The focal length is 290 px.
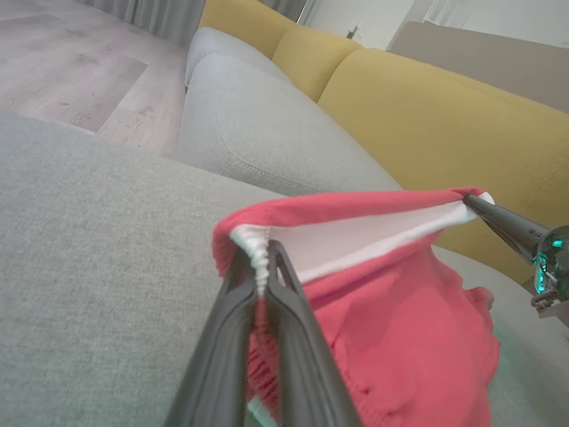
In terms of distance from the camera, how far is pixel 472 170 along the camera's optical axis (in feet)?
2.35

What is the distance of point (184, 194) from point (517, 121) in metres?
0.77

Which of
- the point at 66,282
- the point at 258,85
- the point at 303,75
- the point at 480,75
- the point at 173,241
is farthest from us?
the point at 303,75

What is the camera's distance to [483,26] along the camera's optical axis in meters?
1.49

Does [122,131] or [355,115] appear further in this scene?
[355,115]

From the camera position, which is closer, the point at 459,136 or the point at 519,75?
the point at 459,136

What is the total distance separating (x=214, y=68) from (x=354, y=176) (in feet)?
2.26

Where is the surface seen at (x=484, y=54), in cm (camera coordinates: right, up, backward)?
(73.0, 58.0, -111.7)

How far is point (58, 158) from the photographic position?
198 mm

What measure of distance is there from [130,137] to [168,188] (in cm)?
96.3

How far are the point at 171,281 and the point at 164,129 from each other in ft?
4.01

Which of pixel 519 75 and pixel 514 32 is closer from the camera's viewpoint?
pixel 519 75

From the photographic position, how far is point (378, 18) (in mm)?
1835

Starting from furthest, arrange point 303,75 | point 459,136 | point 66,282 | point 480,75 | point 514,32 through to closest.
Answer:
point 303,75 > point 514,32 > point 480,75 > point 459,136 > point 66,282

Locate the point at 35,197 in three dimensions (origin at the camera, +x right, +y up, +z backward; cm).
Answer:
(-14.5, 1.0, -15.5)

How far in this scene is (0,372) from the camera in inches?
3.45

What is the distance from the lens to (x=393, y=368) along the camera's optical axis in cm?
14.9

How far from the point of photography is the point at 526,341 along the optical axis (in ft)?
1.04

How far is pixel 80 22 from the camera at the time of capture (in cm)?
197.9

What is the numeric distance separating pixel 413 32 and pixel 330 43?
0.40 m

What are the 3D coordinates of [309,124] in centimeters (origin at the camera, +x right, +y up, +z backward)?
(6.2, 23.1, -77.3)

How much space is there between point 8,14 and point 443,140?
2.23m

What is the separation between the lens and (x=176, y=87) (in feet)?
5.82
